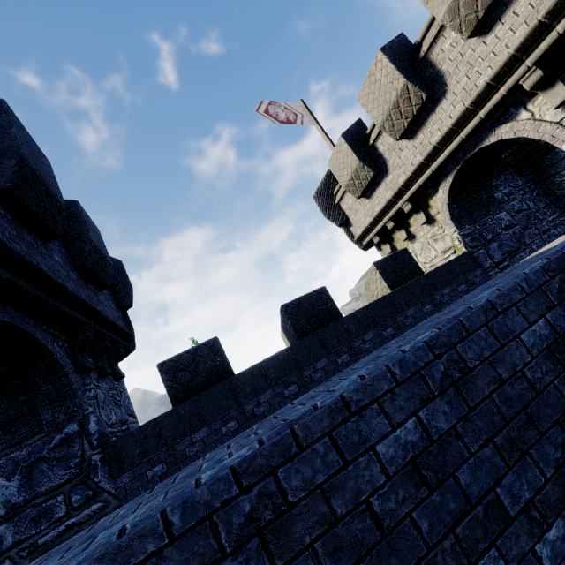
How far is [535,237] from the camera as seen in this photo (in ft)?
36.2

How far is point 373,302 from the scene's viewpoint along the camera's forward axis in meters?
6.75

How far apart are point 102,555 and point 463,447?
2559 millimetres

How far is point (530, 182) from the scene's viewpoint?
12328 millimetres

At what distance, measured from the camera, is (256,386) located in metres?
5.53

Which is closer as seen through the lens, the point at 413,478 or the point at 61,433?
the point at 413,478

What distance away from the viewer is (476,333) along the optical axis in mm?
2668

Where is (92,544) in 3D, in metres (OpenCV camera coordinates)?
(-1.16, 1.60, 1.73)

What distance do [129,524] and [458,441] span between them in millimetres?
2405

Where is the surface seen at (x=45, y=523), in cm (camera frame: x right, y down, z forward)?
(-353, 359, 420)

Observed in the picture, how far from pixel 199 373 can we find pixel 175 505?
440cm

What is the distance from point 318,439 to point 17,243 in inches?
190

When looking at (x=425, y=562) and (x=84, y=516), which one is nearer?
(x=425, y=562)

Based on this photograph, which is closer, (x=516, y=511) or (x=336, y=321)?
(x=516, y=511)

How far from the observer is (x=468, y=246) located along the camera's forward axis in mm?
8000

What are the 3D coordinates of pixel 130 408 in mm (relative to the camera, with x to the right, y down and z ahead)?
(-4007, 3310, 7434)

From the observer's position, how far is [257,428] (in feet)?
8.43

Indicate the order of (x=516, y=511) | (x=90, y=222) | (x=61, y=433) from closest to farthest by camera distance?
(x=516, y=511) → (x=61, y=433) → (x=90, y=222)

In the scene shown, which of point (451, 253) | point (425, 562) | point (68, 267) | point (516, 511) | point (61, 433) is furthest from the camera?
point (451, 253)

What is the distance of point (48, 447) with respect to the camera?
4.54m

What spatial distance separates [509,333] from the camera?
2744 mm

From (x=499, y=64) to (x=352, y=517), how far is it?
7.91 metres

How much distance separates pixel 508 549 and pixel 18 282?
5.77 metres
